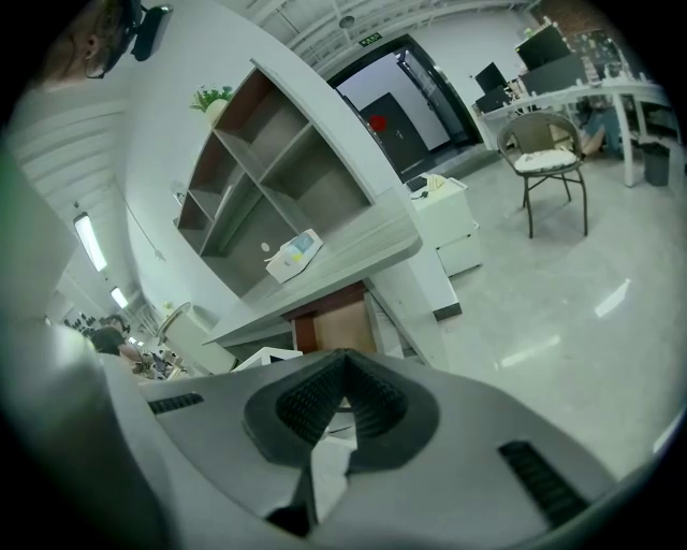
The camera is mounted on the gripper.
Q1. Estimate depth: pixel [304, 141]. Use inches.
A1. Roughly 14.4 in.

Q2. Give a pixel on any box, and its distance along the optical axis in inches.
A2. [291, 256], 11.6 in

